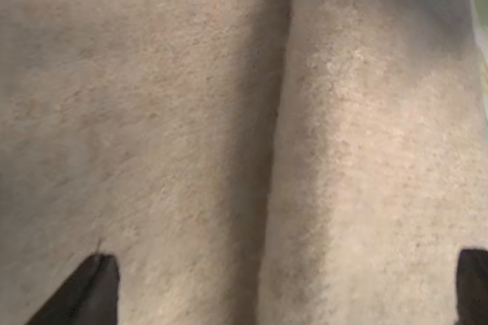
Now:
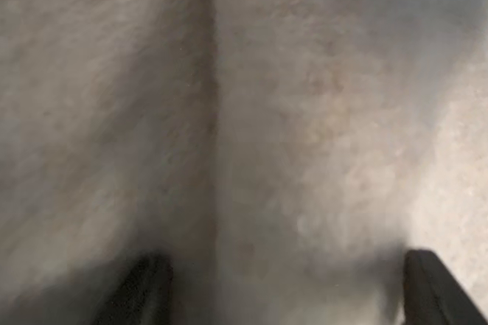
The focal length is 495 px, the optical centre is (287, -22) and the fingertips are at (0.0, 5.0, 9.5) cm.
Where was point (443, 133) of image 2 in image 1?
[425, 83]
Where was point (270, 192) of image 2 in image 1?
[315, 50]
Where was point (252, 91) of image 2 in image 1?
[311, 5]
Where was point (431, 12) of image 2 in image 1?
[416, 1]
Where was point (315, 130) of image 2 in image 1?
[341, 23]
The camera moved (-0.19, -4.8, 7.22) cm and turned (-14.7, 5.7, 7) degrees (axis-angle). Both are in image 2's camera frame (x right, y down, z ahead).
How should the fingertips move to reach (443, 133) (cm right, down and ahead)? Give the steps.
In image 1: (425, 83)
Lens distortion: small
Without the rotation = (425, 83) rotated by (14.7, -5.7, -7) degrees = (375, -60)
Parallax in y = -60 − 133 = -193 px
Pixels from centre = -60 − (-22) = -38 px
Depth = (focal length × move down − pixels from centre × move ahead) / parallax = (495 × (-4.8) − (-38) × 7.22) / (-193) = (-2376 − (-274.36)) / (-193) = -2101.64 / (-193) = 10.9 cm
Right of the camera ≈ 3.5 cm
Down from the camera ≈ 3.2 cm
From the fingertips = (right, down, depth) − fingertips = (3.5, 3.2, 10.9) − (0.0, 5.0, 9.5) = (3.5, -1.8, 1.4) cm
Is that point where the fingertips would close? no
